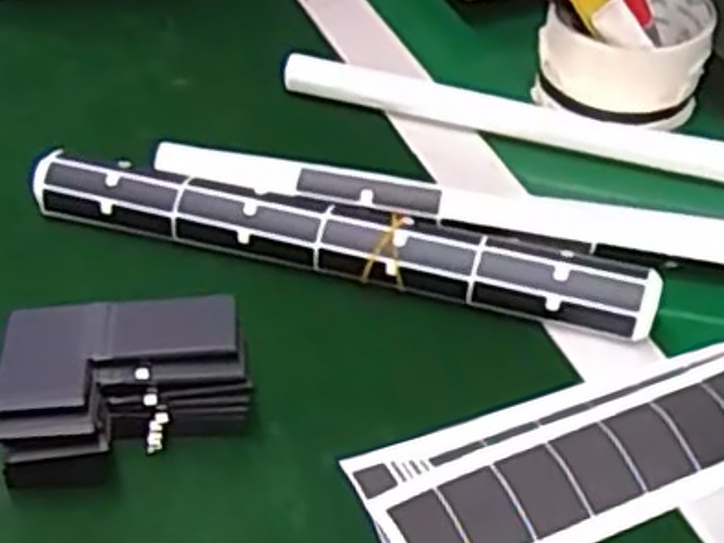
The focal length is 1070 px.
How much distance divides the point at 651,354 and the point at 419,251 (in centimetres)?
11.0

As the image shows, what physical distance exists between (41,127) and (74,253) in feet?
0.381

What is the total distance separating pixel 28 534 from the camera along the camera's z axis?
0.396 m

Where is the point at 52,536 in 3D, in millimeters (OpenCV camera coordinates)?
(-120, 103, 397)

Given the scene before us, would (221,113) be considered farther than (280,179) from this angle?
Yes

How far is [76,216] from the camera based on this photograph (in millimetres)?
529

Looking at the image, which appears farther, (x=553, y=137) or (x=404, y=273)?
(x=553, y=137)

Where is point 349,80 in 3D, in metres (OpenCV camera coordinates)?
(-0.008, -0.105, 0.607)

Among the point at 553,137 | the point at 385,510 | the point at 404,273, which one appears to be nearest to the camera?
the point at 385,510

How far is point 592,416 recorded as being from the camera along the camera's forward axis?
0.440 meters

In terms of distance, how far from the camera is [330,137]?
2.050ft

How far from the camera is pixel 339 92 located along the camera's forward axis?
613 millimetres

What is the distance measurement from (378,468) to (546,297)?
4.50 inches

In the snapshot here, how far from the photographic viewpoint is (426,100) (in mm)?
604

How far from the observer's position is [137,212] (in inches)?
20.36

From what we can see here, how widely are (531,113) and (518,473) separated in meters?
0.246

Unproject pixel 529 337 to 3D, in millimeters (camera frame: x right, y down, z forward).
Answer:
(74, 30, 484)

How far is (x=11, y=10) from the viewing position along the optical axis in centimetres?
69.3

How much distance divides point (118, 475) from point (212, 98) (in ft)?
0.918

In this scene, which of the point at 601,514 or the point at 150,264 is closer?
the point at 601,514

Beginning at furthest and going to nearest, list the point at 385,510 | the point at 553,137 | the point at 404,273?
the point at 553,137 > the point at 404,273 > the point at 385,510

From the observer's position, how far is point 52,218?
0.531 metres

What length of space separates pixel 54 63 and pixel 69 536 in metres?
0.348
